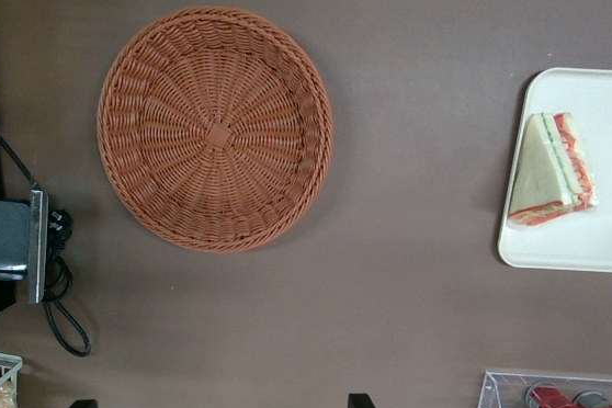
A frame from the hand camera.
I want to know how far the sandwich is from the camera.
(1) 0.950 m
(2) 0.502 m
Answer: 2
Give me the width of the basket at <214, 124>, please.
(1) 0.289 m
(2) 0.146 m
(3) 0.073 m
Answer: 1
